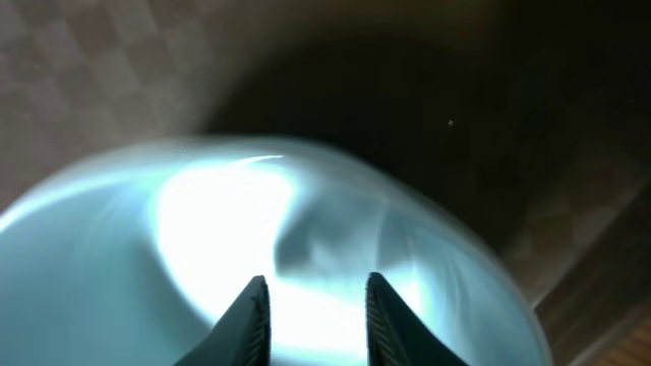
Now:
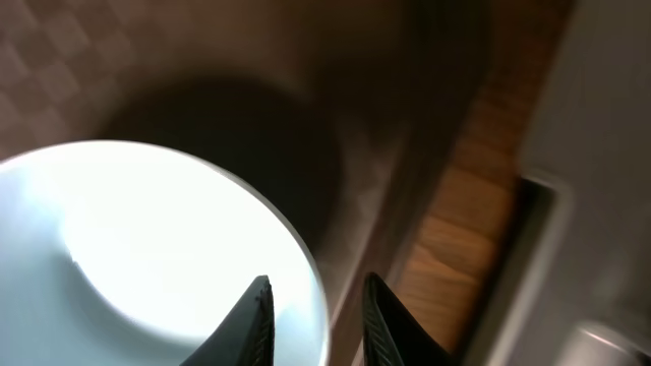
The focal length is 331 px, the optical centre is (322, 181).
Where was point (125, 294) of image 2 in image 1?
[263, 230]
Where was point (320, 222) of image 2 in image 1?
[539, 189]
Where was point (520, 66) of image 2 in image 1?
out of view
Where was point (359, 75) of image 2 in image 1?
out of view
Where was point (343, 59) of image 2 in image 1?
out of view
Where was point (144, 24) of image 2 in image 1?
out of view
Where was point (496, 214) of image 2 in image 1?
out of view
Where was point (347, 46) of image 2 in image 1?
out of view
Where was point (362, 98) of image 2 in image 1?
out of view
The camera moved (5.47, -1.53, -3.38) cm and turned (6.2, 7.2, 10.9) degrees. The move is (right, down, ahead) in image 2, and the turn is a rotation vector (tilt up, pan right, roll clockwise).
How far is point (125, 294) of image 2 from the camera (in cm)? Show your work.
Same point in image 1: (263, 230)
Lens distortion: small
Without the rotation = (263, 230) rotated by (-6.2, -7.2, -10.9) degrees = (232, 284)
Shift in x = 232 - 125 = 107 px
Pixels from centre = 232 - 322 = -90 px
Depth = (focal length * move right - pixels from centre * move ahead) / shift = (331 * 5.47 - (-90) * (-3.38)) / 107 = (1810.57 - 304.2) / 107 = 1506.37 / 107 = 14.1 cm
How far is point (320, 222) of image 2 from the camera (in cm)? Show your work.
Same point in image 1: (539, 189)
Lens distortion: small
Without the rotation = (539, 189) rotated by (-6.2, -7.2, -10.9) degrees = (485, 188)
Shift in x = 485 - 320 = 165 px
Pixels from centre = 485 - 322 = 163 px
Depth = (focal length * move right - pixels from centre * move ahead) / shift = (331 * 5.47 - 163 * (-3.38)) / 165 = (1810.57 - (-550.94)) / 165 = 2361.51 / 165 = 14.3 cm
